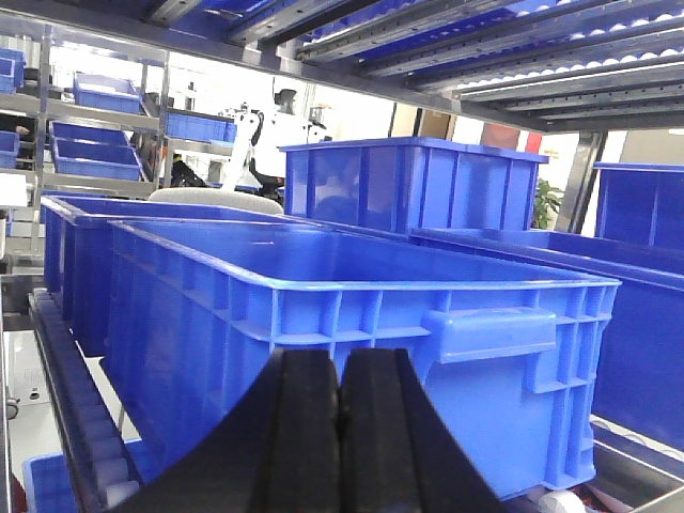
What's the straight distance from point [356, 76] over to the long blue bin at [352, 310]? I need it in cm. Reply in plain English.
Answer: Approximately 92 cm.
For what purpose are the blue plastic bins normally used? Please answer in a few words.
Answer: Storing and transporting items
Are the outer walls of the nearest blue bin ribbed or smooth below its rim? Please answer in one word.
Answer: Ribbed
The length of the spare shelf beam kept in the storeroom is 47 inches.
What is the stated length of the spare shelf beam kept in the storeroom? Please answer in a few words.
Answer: 47 inches
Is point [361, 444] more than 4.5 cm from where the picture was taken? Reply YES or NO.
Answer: YES
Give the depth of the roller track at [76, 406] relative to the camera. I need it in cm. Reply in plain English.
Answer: It's 52 cm away.
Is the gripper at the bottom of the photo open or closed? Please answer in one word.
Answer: Closed
